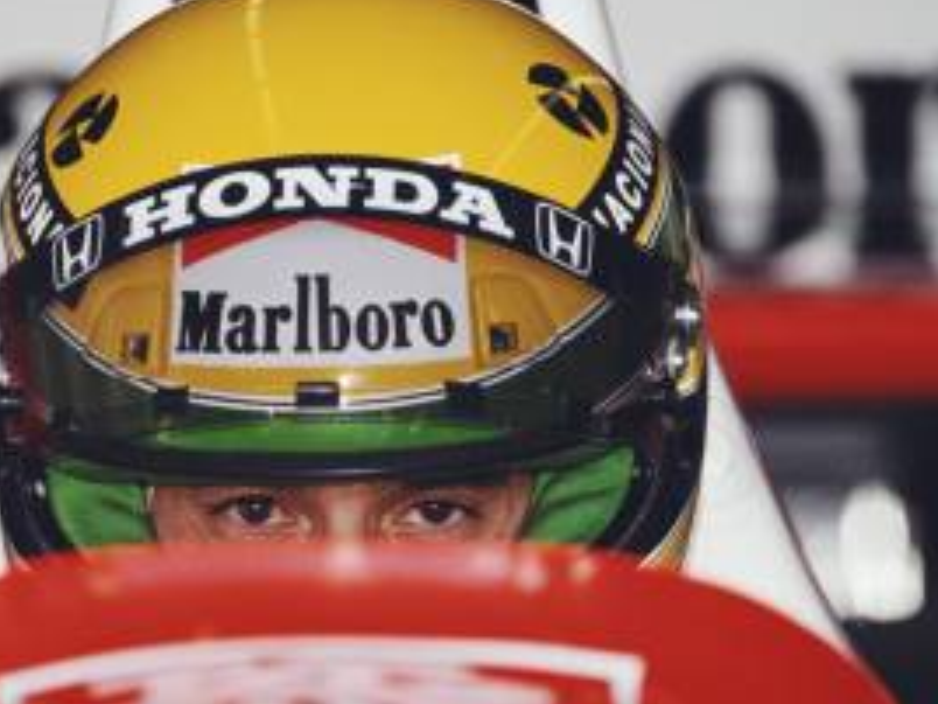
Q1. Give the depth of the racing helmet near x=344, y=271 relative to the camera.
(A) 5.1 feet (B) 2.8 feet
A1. (A) 5.1 feet

